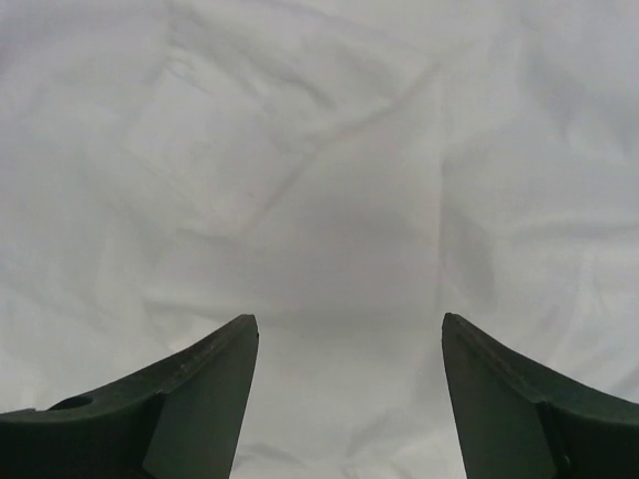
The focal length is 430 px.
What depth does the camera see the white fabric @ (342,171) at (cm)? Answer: 26.7
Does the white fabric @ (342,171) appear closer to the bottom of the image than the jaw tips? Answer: no
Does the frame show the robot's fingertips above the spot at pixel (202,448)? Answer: yes
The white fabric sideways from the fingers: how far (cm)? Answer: left: 0.6
